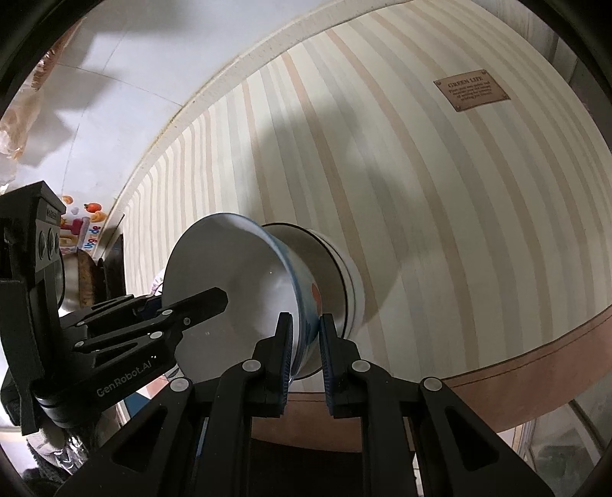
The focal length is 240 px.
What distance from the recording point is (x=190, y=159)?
362mm

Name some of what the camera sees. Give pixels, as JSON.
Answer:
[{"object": "banded dish", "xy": [344, 275]}]

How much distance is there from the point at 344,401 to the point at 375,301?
145mm

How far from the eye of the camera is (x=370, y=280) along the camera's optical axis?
8.05 inches

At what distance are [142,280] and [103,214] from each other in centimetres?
33.3

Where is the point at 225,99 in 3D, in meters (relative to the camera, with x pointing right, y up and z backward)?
(-0.141, 0.281, -0.327)

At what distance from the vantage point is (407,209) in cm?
18.9

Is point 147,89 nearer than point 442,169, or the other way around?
point 442,169

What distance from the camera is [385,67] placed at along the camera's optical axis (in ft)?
0.635

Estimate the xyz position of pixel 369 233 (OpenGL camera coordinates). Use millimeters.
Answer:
(57, 24, -206)

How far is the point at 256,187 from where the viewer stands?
27.7 cm

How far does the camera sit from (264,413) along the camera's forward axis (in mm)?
65

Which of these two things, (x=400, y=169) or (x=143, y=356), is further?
(x=400, y=169)

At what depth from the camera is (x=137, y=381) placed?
2.94 inches

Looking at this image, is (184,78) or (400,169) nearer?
(400,169)

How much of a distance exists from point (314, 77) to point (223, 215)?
246 mm

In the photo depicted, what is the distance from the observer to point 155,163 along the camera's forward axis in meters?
0.432

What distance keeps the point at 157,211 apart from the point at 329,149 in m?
0.385
